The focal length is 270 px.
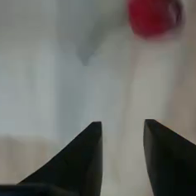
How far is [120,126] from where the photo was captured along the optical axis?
6.06 inches

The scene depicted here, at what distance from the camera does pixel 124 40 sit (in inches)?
5.00

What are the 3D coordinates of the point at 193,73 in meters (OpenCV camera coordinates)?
(0.048, -0.013, 0.134)

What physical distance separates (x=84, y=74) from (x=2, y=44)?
0.144 feet

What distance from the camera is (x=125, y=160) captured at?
16.7 centimetres

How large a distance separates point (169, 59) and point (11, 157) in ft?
0.378

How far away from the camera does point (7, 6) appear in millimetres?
122

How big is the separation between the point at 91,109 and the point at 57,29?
0.157 feet

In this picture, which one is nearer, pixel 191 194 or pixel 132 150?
pixel 191 194

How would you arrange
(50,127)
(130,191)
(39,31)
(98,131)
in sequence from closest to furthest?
(98,131)
(39,31)
(50,127)
(130,191)

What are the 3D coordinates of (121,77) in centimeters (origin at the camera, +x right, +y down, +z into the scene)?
(1.2, -1.1, 13.8)

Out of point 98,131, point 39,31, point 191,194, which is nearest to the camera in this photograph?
point 191,194

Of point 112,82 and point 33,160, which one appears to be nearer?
point 112,82

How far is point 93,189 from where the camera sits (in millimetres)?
73

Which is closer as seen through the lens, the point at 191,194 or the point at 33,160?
the point at 191,194

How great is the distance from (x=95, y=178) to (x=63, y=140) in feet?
0.284

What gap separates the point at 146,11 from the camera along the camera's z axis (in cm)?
11.9

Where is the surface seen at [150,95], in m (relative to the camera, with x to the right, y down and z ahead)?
(0.028, -0.001, 0.142)

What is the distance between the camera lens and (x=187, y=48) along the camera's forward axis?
127 mm

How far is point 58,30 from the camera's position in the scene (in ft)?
0.416

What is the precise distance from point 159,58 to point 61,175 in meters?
0.086

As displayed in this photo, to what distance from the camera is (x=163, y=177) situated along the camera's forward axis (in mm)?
83

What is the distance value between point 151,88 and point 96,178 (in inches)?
2.82
